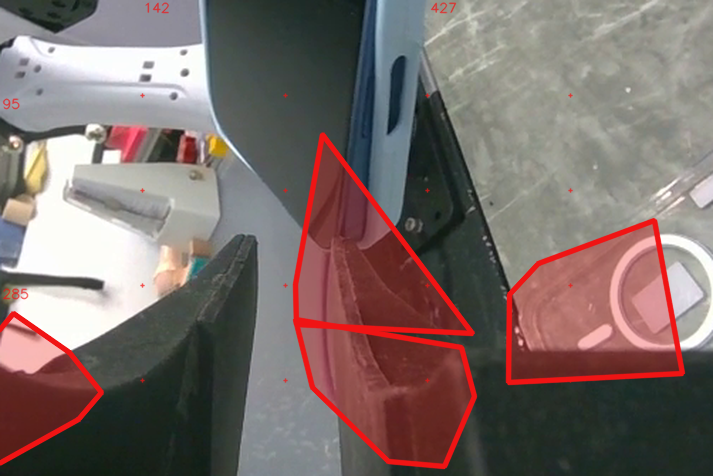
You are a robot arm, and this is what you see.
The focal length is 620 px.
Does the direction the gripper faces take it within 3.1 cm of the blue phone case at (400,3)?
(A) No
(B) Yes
A
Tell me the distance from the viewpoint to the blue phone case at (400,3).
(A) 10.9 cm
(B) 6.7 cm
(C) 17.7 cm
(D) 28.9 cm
A
